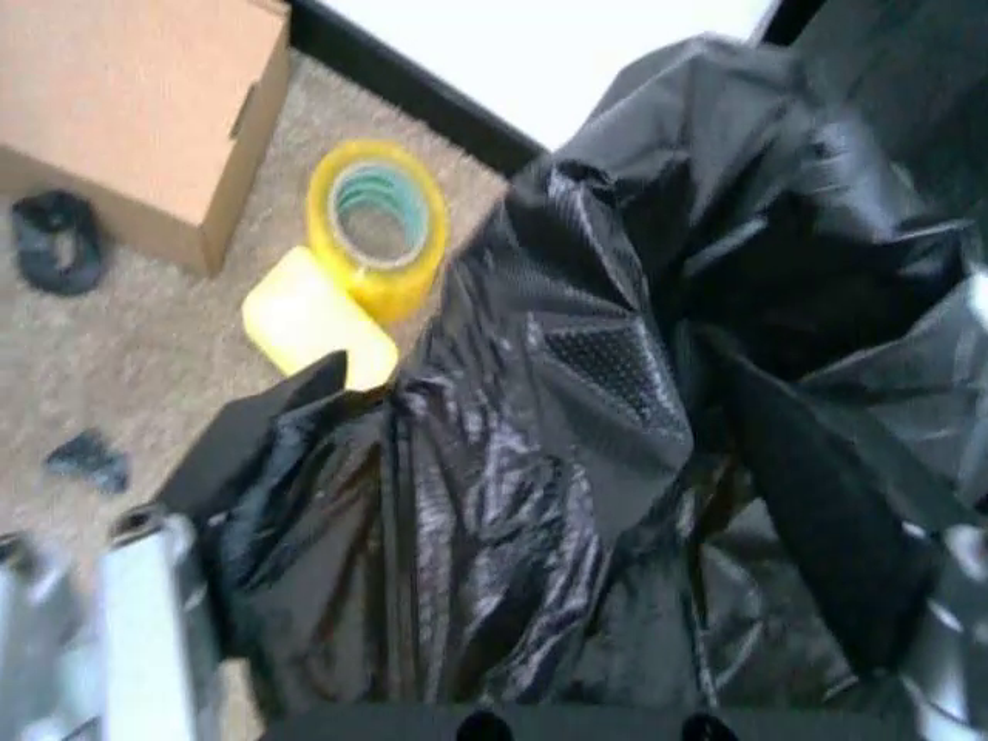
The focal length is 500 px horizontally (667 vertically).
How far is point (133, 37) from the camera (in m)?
0.399
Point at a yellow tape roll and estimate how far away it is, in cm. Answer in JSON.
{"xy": [392, 286], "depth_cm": 42.9}
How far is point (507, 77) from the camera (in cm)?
48.1
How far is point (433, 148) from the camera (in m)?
0.532
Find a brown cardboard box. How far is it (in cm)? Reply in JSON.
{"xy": [139, 107], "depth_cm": 38.5}
